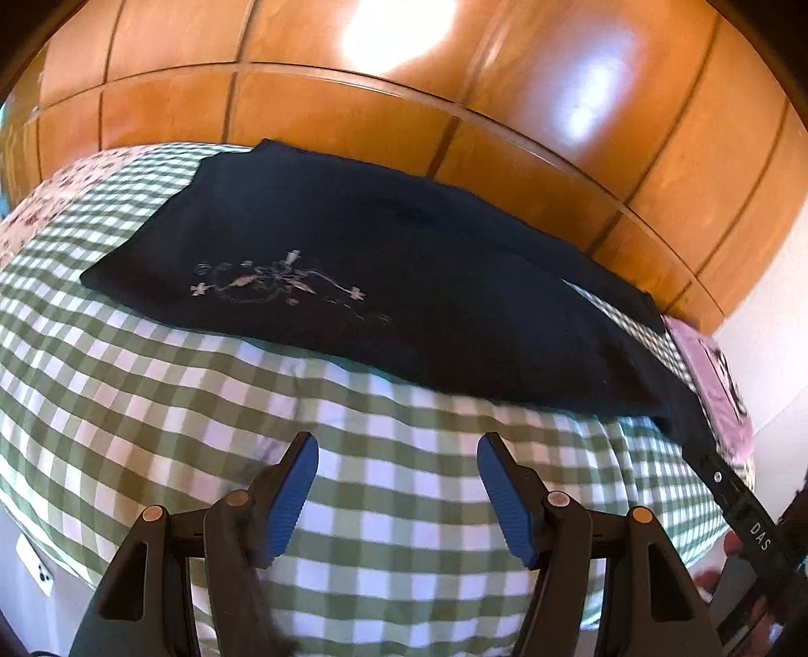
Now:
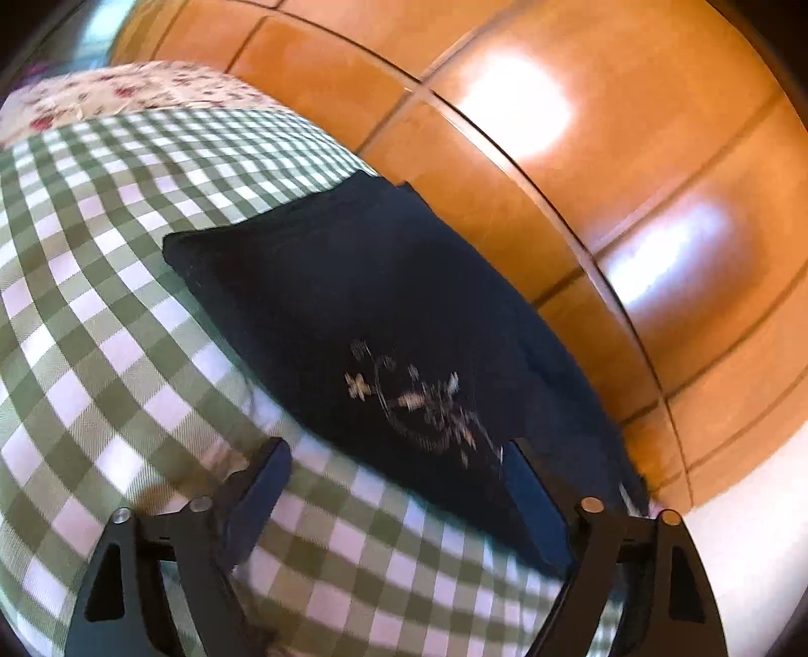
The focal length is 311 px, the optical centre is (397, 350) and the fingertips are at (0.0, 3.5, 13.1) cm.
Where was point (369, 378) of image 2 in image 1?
[209, 281]
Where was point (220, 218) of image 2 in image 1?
[112, 249]
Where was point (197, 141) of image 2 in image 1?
[89, 216]
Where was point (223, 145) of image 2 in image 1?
[106, 206]
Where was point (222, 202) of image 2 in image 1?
[113, 240]
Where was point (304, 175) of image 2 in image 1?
[169, 187]
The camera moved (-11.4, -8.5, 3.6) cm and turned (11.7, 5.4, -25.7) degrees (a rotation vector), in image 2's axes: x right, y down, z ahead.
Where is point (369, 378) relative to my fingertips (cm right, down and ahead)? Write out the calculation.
In image 1: (209, 281)
Lens distortion: too large to triangulate
Estimated depth ≈ 14.6 cm
Right of the camera = (x − centre x) × depth ÷ focal length = (369 − 397) × 14.6 ÷ 311 = -1.3 cm
Down from the camera = (y − centre y) × depth ÷ focal length = (378 − 350) × 14.6 ÷ 311 = 1.3 cm
From the fingertips = (right, down, depth) − fingertips = (-1.3, 1.3, 14.6) − (0.0, 3.5, 13.1) = (-1.3, -2.2, 1.5) cm
Between the fingers? no
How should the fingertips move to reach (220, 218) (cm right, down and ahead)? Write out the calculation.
In image 1: (112, 249)
Lens distortion: too large to triangulate
Estimated depth ≈ 14.5 cm
Right of the camera ≈ -10.1 cm
Down from the camera ≈ -7.6 cm
From the fingertips = (right, down, depth) − fingertips = (-10.1, -7.6, 14.5) − (0.0, 3.5, 13.1) = (-10.1, -11.1, 1.4) cm
Between the fingers? no
